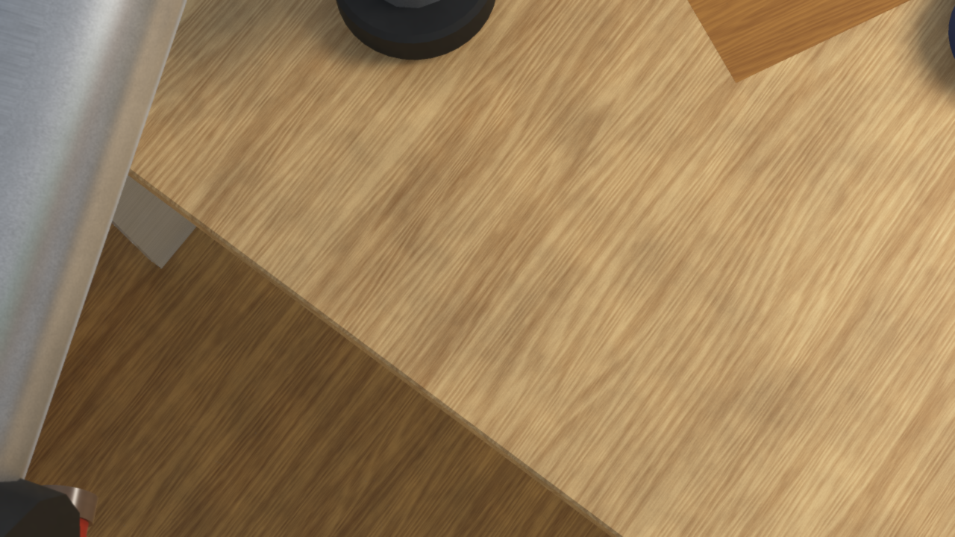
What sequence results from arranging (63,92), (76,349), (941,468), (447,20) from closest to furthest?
(63,92) → (941,468) → (447,20) → (76,349)

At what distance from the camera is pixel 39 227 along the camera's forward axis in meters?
0.408

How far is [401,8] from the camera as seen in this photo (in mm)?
907

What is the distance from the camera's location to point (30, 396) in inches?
16.41

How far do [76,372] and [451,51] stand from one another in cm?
78.1

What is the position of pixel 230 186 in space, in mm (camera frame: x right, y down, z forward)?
(-167, -56, 916)

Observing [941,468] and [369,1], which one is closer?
[941,468]

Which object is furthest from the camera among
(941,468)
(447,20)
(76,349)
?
(76,349)

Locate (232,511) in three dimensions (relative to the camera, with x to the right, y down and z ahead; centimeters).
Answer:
(-26.7, 26.5, 147.5)

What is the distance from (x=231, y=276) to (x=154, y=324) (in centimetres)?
10.2

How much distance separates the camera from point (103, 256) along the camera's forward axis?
5.109 feet

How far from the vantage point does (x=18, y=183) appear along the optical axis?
1.327 ft

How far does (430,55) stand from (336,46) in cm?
6.8

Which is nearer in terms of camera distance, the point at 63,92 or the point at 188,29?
the point at 63,92

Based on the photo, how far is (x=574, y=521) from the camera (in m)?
1.459

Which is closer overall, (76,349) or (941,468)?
(941,468)

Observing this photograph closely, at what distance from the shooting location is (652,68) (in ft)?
3.039

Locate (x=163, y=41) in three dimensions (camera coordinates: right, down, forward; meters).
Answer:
(-0.102, -0.073, 0.437)

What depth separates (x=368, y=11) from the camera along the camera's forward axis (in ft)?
2.976

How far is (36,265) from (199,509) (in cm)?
111.3

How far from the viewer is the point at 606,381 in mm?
871

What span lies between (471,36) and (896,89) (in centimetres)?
29.0

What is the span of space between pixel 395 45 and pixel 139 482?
2.502 ft
